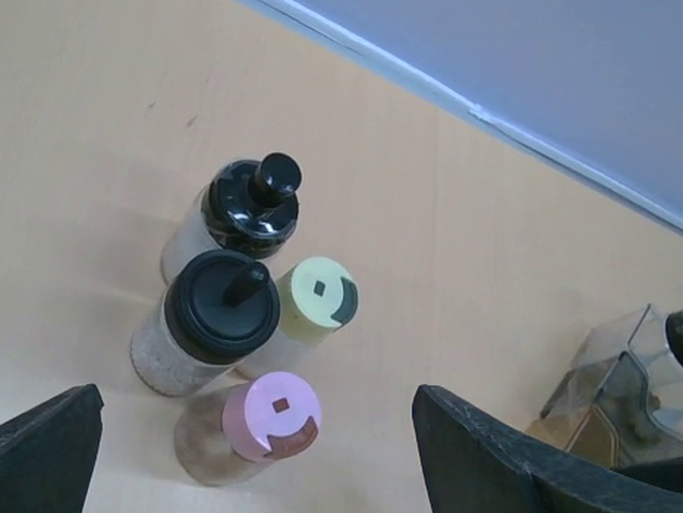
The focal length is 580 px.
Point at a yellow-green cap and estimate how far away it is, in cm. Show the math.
Position in the image: (320, 289)
Edge pixels: (296, 267), (332, 331)
Size in pixels = √((332 - 296)² + (331 - 267)²) = 73 px
True size ≈ 4.4 cm
Distance = focal length · true size / size in pixels = 580 · 4.4 / 73 = 35.0 cm
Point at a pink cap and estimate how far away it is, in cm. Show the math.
Position in the image: (273, 412)
Edge pixels: (224, 433), (319, 401)
Size in pixels = √((319 - 224)² + (433 - 401)²) = 100 px
True size ≈ 5.5 cm
Distance = focal length · true size / size in pixels = 580 · 5.5 / 100 = 31.9 cm
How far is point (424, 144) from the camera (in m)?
0.59
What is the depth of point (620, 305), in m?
0.65
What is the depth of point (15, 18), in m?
0.43
